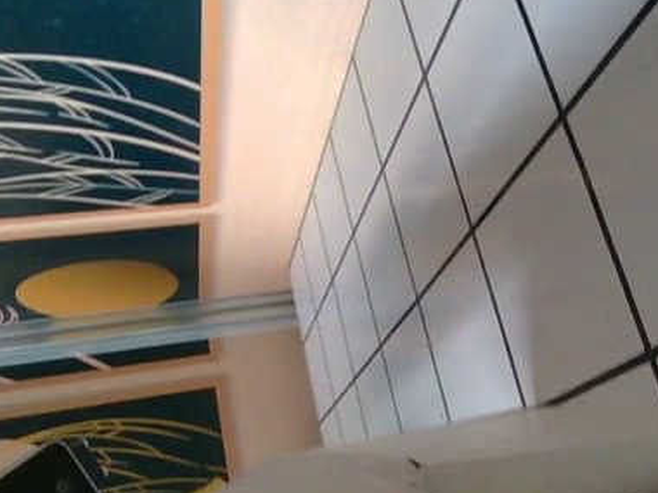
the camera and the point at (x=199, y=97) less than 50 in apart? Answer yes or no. Yes.
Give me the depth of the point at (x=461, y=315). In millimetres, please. The camera is 383 mm from the point at (x=461, y=315).
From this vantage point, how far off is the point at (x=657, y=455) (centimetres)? Its depth is about 12.7 cm.
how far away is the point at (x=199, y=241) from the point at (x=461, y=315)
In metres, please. ~0.443 m
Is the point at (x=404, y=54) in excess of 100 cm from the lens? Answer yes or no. No.
